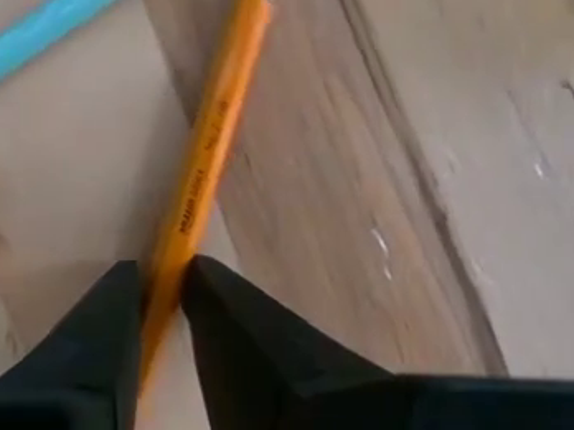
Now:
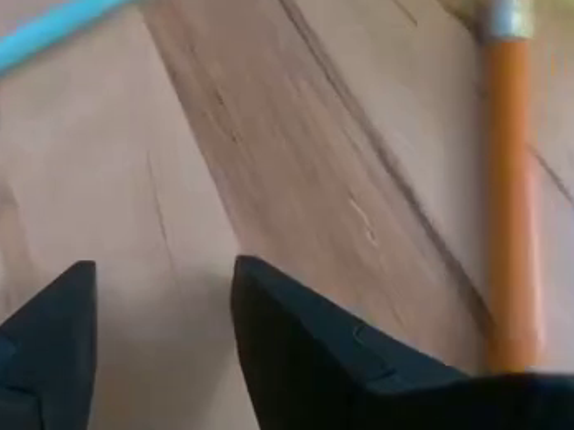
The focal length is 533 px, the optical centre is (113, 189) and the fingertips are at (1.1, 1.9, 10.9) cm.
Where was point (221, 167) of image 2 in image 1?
[230, 194]
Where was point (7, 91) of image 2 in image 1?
out of view
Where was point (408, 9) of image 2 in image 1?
out of view
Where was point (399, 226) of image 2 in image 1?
[424, 260]
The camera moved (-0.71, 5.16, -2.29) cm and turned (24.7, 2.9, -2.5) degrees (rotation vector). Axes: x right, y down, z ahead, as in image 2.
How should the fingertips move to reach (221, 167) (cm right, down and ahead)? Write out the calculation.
In image 1: (230, 194)
Lens distortion: small
With the camera's turn undone = (230, 194) rotated by (-24.7, -2.9, 2.5) degrees = (207, 444)
Shift in y = 444 - 167 = 277 px
Pixels from centre = 444 - 189 = 255 px
Depth = (focal length * move down - pixels from centre * move ahead) / shift = (533 * 5.16 - 255 * (-2.29)) / 277 = (2750.28 - (-583.95)) / 277 = 3334.23 / 277 = 12.0 cm
Right of the camera = (x - centre x) * depth / focal length = (221 - 113) * 12.0 / 533 = 2.4 cm
Down from the camera = (y - centre y) * depth / focal length = (167 - 189) * 12.0 / 533 = -0.5 cm
Offset = (right, down, depth) - fingertips = (2.4, -0.5, 12.0) - (1.1, 1.9, 10.9) = (1.3, -2.4, 1.1) cm
Between the fingers? no
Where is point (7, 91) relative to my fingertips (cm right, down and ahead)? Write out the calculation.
In image 1: out of view, so can't triangulate
Depth: about 12.8 cm
Right of the camera = (x - centre x) * depth / focal length = (7 - 113) * 12.8 / 533 = -2.5 cm
Down from the camera = (y - centre y) * depth / focal length = (91 - 189) * 12.8 / 533 = -2.4 cm
Offset = (right, down, depth) - fingertips = (-2.5, -2.4, 12.8) - (1.1, 1.9, 10.9) = (-3.6, -4.3, 1.9) cm
Between the fingers? no
